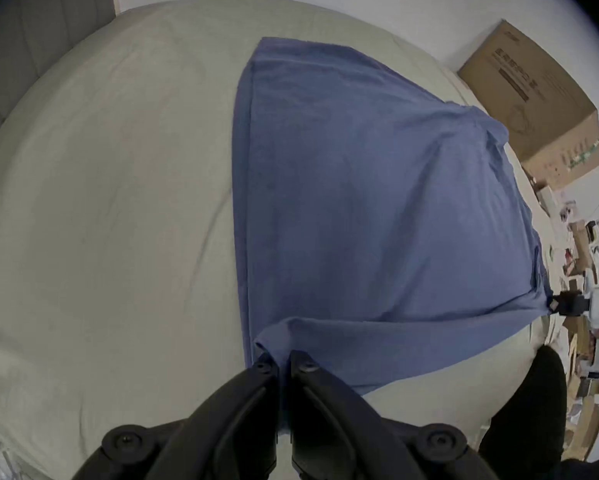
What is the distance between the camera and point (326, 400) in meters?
0.062

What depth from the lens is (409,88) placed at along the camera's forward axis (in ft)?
0.714

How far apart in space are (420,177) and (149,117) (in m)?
0.260

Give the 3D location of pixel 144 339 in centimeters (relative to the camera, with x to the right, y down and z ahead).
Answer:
(-9.1, 5.7, 9.9)

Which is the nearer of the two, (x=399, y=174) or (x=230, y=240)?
(x=230, y=240)

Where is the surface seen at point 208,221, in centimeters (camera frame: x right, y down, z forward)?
(-5.9, -1.3, 13.4)

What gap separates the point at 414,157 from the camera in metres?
0.193

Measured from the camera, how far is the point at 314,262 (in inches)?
6.04

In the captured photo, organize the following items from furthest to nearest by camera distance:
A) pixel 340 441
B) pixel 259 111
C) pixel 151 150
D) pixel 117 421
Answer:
pixel 259 111 > pixel 151 150 > pixel 117 421 > pixel 340 441

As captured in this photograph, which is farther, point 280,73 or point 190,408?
point 280,73

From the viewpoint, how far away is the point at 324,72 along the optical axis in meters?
0.205

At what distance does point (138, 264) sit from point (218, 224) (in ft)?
0.192

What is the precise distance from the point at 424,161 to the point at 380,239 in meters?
0.105

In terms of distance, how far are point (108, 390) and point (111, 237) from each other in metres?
0.103

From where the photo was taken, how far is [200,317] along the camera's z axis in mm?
114

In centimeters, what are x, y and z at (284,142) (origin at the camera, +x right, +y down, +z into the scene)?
(-1.1, -8.0, 16.9)

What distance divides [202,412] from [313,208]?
141 mm

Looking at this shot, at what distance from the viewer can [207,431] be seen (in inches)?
1.68

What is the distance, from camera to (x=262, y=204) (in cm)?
15.0

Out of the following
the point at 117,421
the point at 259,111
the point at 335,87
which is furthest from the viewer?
the point at 335,87

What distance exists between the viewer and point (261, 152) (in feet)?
0.534

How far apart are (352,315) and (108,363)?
0.174 metres

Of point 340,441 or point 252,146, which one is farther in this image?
point 252,146
